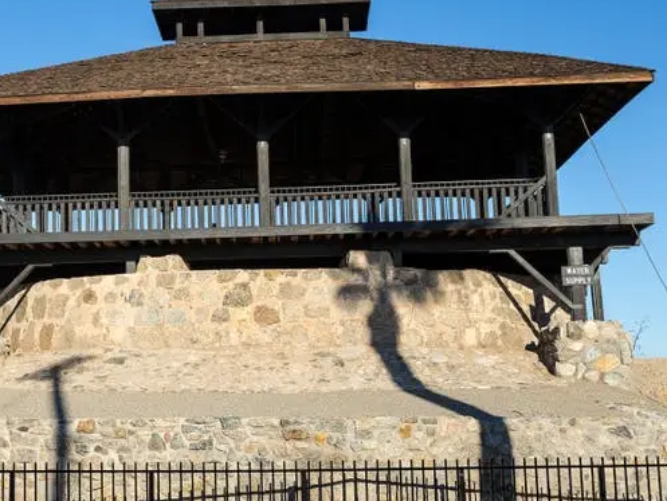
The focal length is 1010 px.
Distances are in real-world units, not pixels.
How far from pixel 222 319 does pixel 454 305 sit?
4.96 m

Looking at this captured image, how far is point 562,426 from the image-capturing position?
17048 mm

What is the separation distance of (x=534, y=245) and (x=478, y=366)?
3.11 meters

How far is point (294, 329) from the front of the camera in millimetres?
21045

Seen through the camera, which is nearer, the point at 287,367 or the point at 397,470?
the point at 397,470

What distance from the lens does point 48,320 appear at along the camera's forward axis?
21.6m

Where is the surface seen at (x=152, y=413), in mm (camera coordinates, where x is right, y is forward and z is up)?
(-3030, 16763, -2723)

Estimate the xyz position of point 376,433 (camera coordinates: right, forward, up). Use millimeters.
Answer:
(676, 16431, -2927)

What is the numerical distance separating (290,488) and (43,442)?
4785 mm

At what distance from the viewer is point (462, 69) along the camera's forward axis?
22.2 m

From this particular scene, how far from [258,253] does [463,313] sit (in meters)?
4.55

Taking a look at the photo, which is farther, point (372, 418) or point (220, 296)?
point (220, 296)

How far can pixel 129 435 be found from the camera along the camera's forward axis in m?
16.3

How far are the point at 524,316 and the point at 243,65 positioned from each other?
8626 millimetres

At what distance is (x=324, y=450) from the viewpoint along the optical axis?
53.2 feet

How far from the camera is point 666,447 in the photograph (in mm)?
17392

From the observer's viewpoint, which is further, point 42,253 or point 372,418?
point 42,253

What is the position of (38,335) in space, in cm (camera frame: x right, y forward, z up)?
(-646, 2167, -186)

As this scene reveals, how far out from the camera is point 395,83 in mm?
20923

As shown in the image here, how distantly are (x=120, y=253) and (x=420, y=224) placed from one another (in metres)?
6.42

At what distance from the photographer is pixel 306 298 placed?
69.8 feet
